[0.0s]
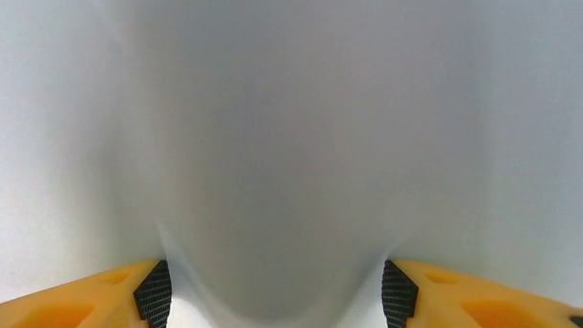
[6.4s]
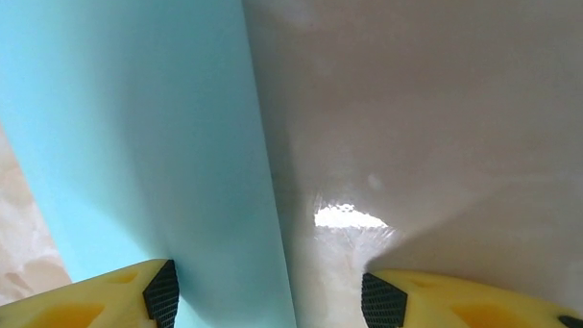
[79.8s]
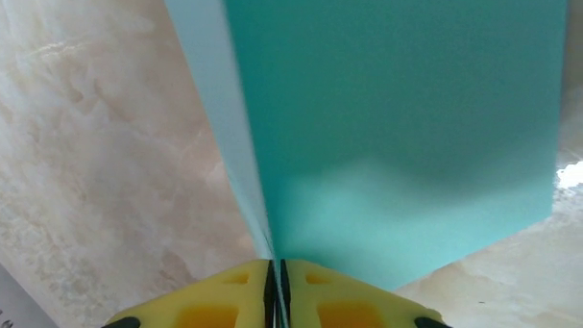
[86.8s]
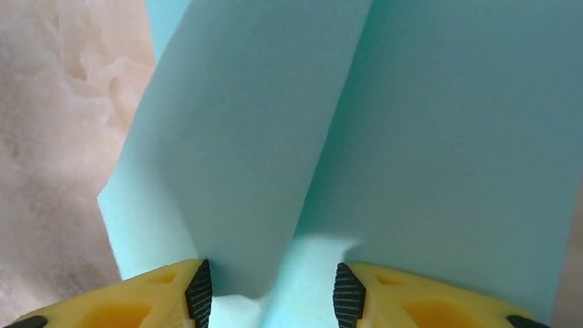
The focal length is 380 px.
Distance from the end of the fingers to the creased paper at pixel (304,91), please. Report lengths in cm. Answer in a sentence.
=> Distance is 4.7 centimetres.
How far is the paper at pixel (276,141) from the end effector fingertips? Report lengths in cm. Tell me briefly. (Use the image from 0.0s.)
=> 3.6 centimetres from the fingertips.
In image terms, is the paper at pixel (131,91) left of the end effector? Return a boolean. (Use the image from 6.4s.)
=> true
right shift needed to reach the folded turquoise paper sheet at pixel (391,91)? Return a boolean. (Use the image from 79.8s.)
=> true
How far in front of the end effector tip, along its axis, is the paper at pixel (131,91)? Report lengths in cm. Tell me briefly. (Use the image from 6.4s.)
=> 1.0 centimetres ahead.
